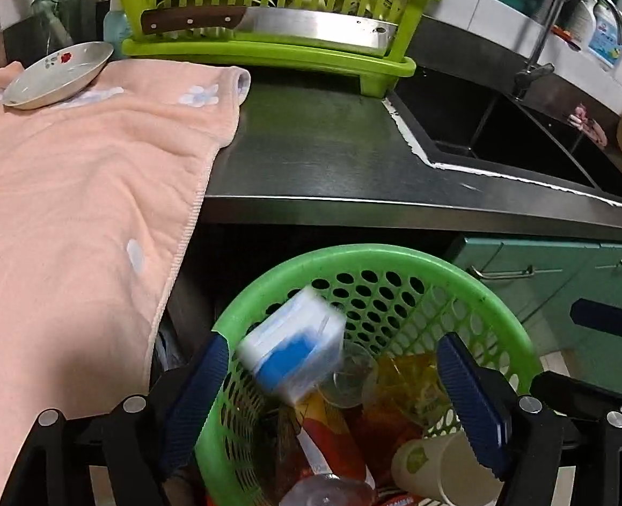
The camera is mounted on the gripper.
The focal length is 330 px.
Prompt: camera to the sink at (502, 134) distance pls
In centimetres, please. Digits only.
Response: 67

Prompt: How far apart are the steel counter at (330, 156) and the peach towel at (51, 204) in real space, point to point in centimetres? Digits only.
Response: 25

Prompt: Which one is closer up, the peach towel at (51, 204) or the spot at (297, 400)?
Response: peach towel at (51, 204)

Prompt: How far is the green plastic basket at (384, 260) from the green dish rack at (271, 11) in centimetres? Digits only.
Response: 30

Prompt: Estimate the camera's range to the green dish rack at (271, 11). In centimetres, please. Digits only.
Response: 30

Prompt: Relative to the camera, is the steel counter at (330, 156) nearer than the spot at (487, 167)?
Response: Yes.

